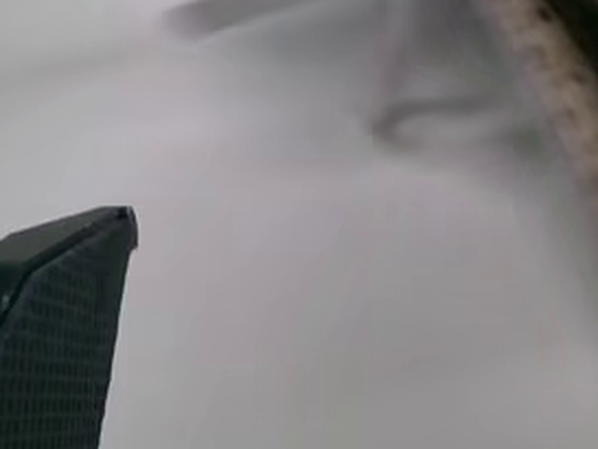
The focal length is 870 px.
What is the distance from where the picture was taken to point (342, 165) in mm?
205

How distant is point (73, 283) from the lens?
8.3cm

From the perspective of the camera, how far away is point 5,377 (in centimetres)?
6.9

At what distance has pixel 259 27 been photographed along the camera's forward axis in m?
0.229

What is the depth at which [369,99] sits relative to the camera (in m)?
0.217

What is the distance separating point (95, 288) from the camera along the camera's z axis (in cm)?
9.0

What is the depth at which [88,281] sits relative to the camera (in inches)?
3.45
